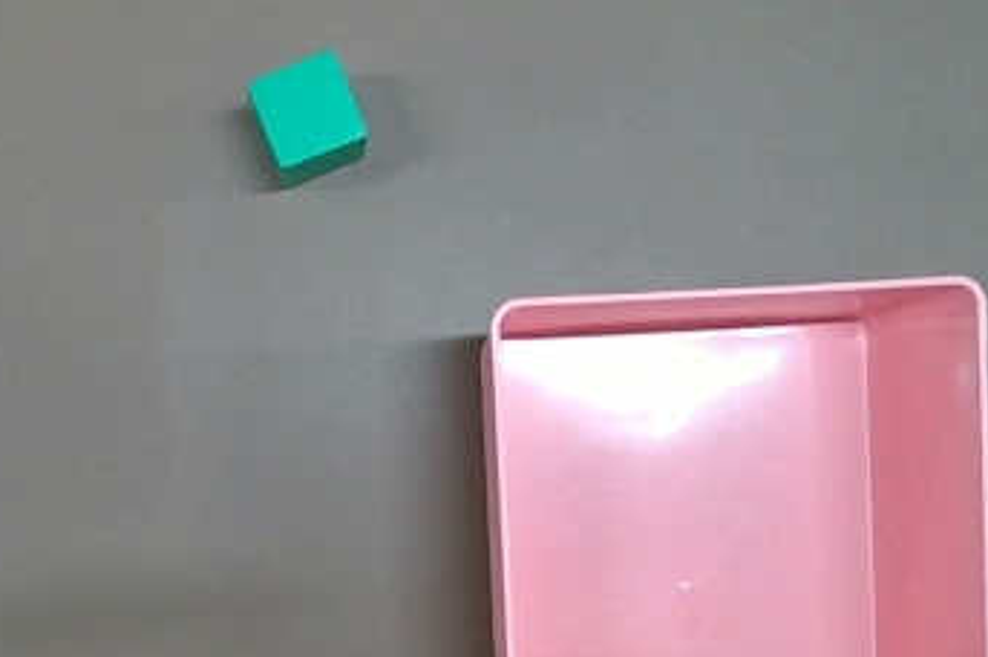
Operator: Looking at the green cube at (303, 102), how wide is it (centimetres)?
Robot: 5
